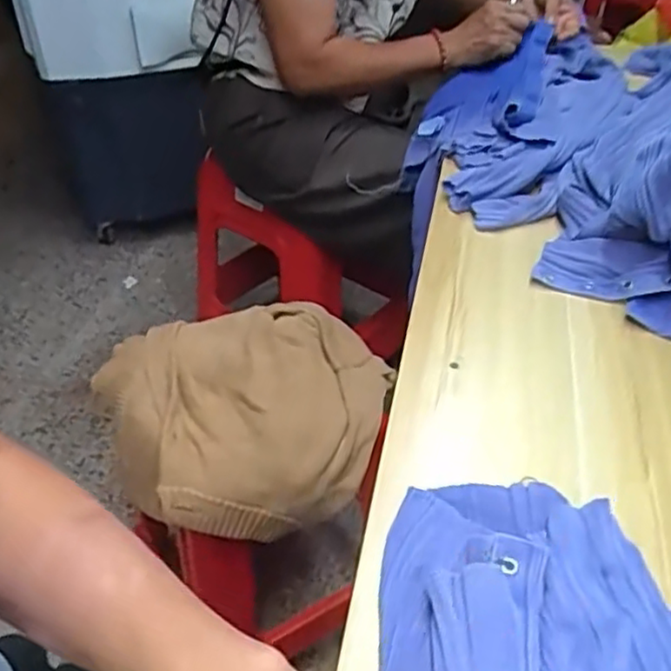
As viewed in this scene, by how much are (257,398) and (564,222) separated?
402 millimetres

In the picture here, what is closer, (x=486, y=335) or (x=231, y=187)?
(x=486, y=335)

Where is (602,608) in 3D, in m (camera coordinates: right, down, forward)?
(0.150, 0.154, 0.392)

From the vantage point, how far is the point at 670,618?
0.398 m

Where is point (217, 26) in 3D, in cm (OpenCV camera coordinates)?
(-17.2, -45.1, 101.5)

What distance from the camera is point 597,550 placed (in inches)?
16.58

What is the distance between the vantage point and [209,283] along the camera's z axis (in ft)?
4.519

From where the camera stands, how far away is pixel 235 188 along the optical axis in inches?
48.39

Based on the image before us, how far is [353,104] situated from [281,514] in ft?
2.086

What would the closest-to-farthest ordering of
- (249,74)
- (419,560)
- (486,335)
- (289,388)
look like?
1. (419,560)
2. (486,335)
3. (289,388)
4. (249,74)

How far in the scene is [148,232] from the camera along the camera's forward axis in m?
1.966

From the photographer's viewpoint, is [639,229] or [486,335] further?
[486,335]

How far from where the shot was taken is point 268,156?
1.133 meters

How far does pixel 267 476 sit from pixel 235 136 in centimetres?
63.9

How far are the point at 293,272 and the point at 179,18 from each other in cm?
71.8

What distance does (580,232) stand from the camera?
27.53 inches

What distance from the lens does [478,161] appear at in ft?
2.680

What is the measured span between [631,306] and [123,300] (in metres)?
1.401

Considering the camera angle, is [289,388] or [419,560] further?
[289,388]

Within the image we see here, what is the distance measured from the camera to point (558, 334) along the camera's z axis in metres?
0.658

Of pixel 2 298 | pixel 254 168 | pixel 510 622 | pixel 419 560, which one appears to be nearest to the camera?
pixel 510 622

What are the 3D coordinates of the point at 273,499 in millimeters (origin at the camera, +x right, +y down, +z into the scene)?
(-69, 183, 775)

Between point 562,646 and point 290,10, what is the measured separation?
2.615ft
